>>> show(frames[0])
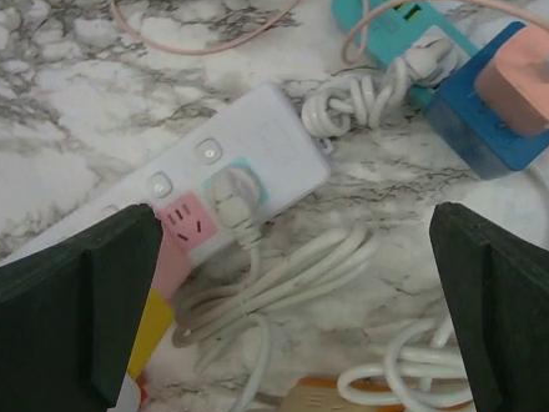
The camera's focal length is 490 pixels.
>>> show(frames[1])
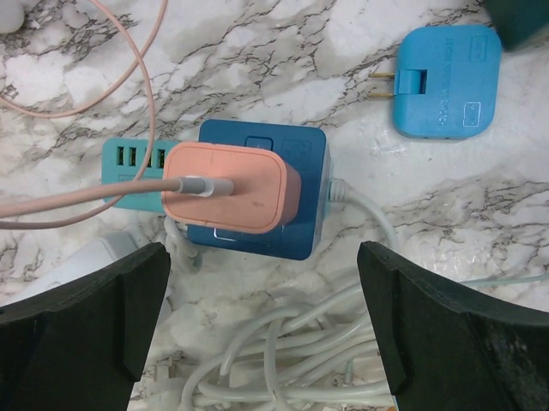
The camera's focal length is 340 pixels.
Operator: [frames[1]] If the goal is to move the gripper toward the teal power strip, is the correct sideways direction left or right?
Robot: left
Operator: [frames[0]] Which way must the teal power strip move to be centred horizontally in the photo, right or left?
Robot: left
